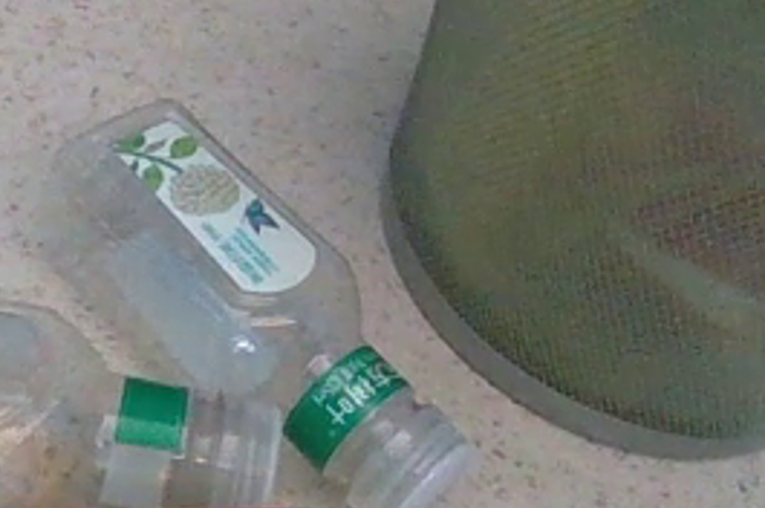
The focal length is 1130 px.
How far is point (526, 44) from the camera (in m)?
0.342
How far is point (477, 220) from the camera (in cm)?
38.7
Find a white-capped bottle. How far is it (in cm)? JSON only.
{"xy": [168, 235], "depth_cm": 35.2}
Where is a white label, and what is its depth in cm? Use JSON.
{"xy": [264, 255], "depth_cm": 35.4}
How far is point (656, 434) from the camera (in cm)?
40.9
